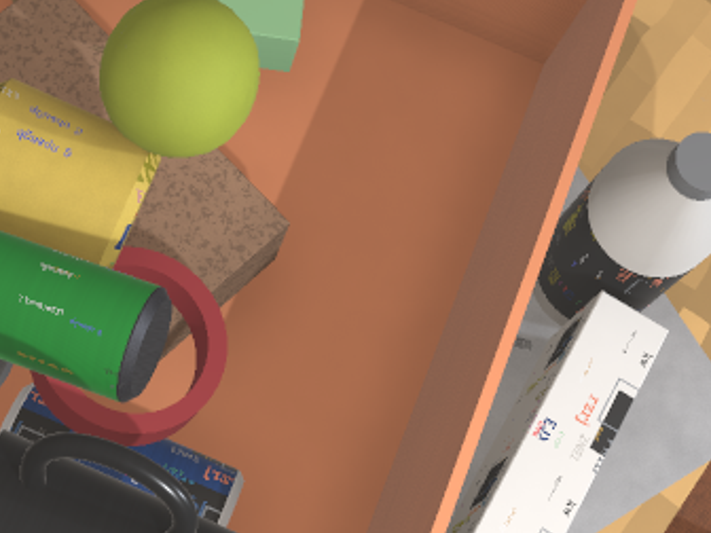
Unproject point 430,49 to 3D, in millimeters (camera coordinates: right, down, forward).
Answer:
(45, -130, 995)

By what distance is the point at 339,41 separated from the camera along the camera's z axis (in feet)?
3.24

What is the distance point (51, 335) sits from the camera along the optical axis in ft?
2.31

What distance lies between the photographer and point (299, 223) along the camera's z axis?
948 millimetres

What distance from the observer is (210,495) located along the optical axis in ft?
2.72

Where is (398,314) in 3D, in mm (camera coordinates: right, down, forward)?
(24, 27, 942)

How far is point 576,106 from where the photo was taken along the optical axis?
78.6 cm

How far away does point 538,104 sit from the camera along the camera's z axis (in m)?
0.94

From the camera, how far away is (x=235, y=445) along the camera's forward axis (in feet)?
2.96

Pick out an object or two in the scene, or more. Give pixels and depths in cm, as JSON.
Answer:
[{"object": "box", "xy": [540, 468], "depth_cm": 82.8}]

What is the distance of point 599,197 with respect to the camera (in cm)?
84.0
